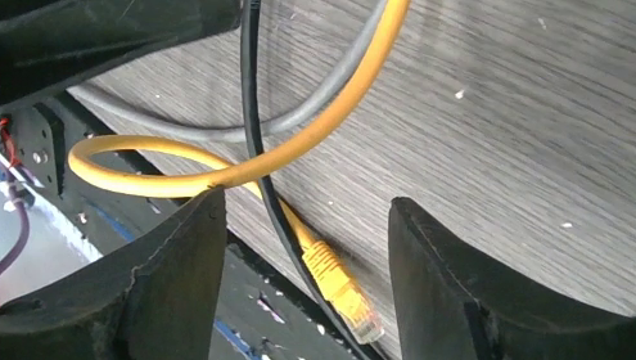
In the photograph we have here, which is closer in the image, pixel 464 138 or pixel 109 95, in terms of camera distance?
pixel 464 138

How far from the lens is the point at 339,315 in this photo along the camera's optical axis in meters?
0.239

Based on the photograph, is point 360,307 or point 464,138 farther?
point 360,307

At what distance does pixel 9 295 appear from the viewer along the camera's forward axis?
0.639 meters

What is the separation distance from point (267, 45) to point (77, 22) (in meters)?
0.083

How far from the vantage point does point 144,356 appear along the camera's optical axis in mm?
81

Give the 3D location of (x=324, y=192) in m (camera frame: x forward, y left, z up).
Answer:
(0.229, -0.002, -0.005)

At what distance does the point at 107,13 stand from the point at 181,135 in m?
0.135

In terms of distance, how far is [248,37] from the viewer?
0.673 ft

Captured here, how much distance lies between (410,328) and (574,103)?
0.265ft

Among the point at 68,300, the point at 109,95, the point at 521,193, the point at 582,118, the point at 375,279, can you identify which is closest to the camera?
the point at 68,300

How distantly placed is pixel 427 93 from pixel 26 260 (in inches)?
19.58

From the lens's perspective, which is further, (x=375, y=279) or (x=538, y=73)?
(x=375, y=279)

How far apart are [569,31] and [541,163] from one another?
0.129 ft

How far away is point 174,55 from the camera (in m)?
0.261

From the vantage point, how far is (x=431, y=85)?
17.6 centimetres

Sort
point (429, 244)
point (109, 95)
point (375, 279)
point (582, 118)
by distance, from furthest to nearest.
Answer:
point (109, 95) > point (375, 279) > point (582, 118) > point (429, 244)

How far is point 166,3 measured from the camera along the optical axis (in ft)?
0.490

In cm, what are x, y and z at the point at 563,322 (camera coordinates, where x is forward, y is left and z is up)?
(6.6, -2.8, -1.6)

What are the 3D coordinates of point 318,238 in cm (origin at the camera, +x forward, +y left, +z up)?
(24.1, 0.0, -2.5)

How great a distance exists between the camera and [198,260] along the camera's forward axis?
114 mm

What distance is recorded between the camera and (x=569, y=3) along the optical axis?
13.9cm

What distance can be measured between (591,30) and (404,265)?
7.9cm
